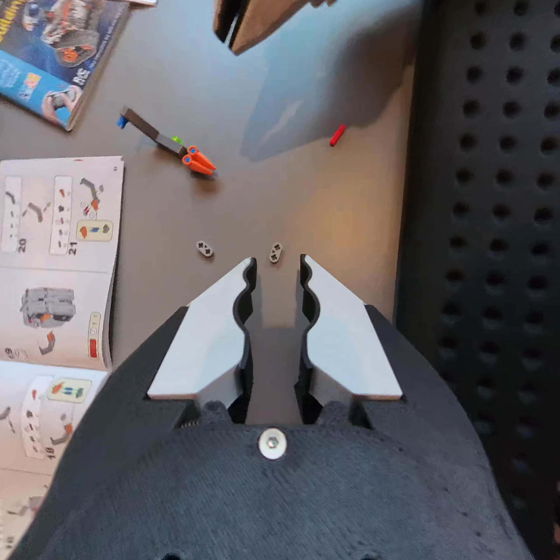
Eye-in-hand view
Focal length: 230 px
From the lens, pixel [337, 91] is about 18.2 centimetres away.
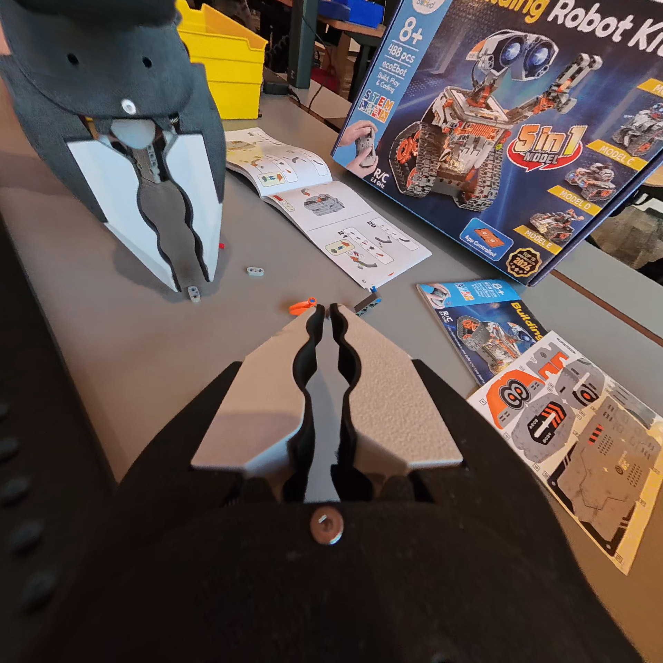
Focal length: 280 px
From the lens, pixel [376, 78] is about 35.1 centimetres away.
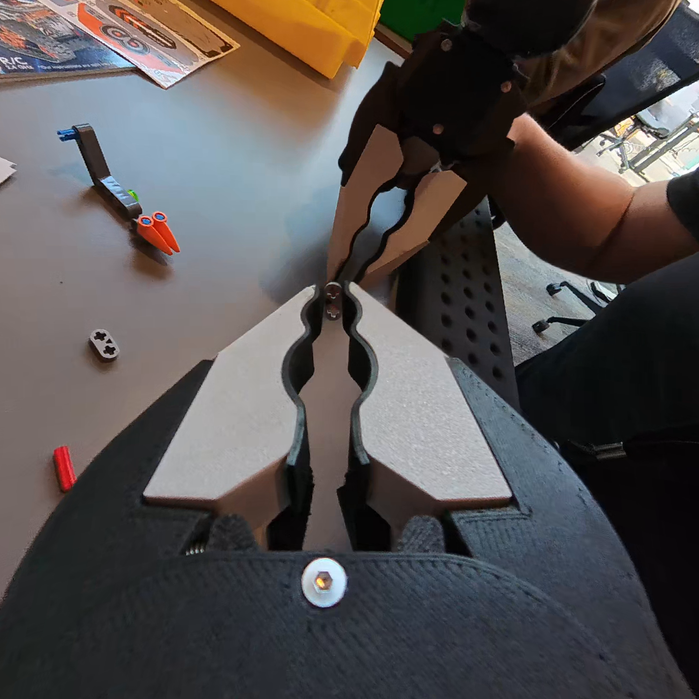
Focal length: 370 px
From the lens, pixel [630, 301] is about 27.8 centimetres away.
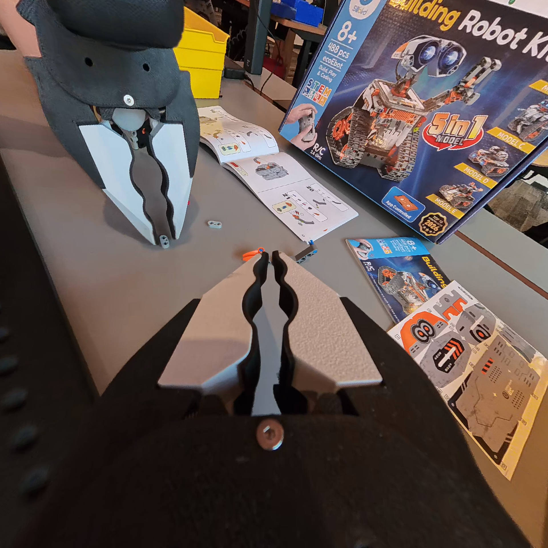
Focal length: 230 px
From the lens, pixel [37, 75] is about 12.9 centimetres away.
